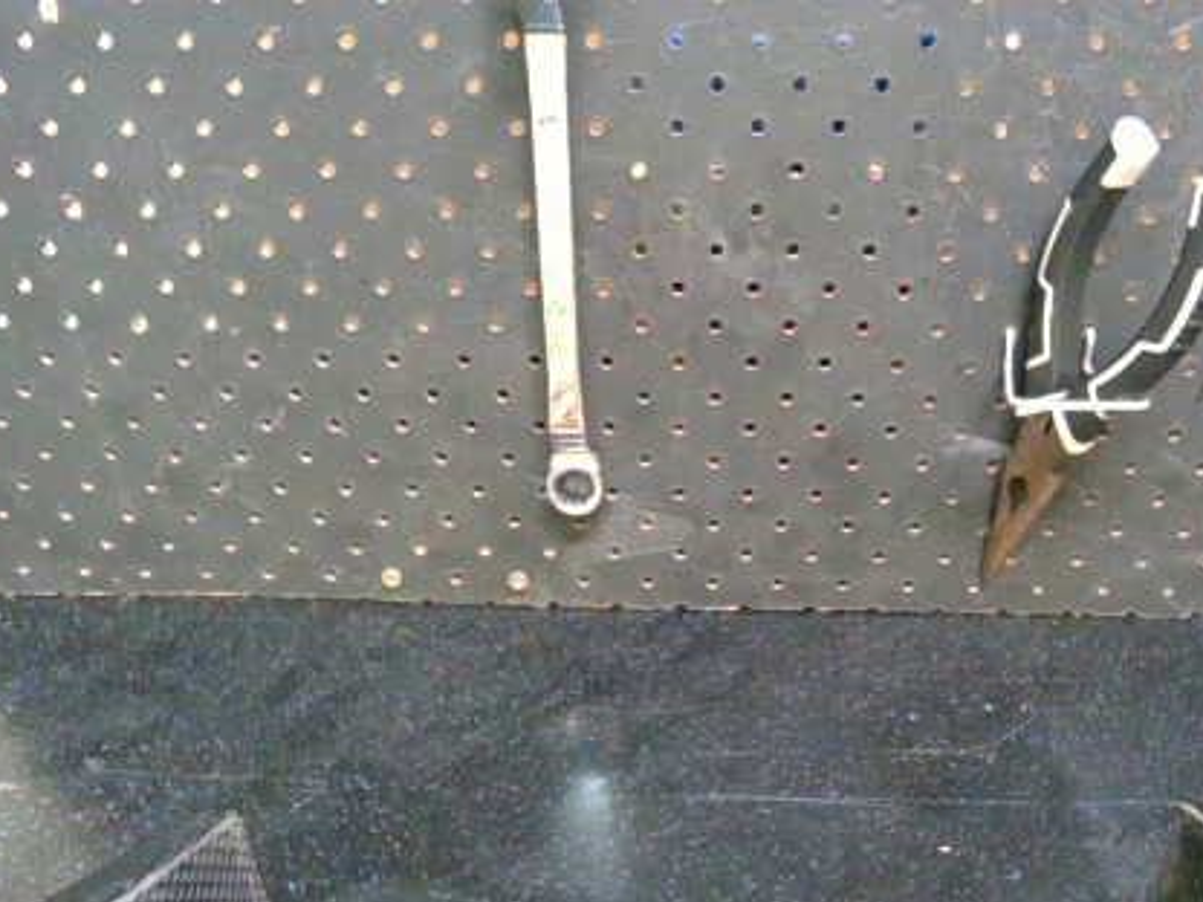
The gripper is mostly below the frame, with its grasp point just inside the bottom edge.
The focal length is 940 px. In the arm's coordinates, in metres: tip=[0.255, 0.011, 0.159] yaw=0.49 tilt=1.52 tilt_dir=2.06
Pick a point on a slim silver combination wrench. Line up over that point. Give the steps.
Slim silver combination wrench: pixel (553, 261)
Spot straight below the gripper: below the image
Gap right in the image ≈ -0.060 m
Gap up in the image ≈ 0.247 m
Image right, in the arm's axes = (cos(yaw), sin(yaw)) = (cos(0.49), sin(0.49)) = (0.882, 0.471)
Image up, in the arm's axes = (-sin(yaw), cos(yaw)) = (-0.471, 0.882)
Move = gap right * image right + gap up * image up = -0.060 * (0.882, 0.471) + 0.247 * (-0.471, 0.882) = (-0.169, 0.190) m
Goal = tip + move = (0.255, 0.011) + (-0.169, 0.190) = (0.086, 0.201) m
Length of the move = sqrt((-0.169)^2 + 0.190^2) = 0.254 m
Lined up already (within 0.02 m)? 0.254 >= 0.02, so no
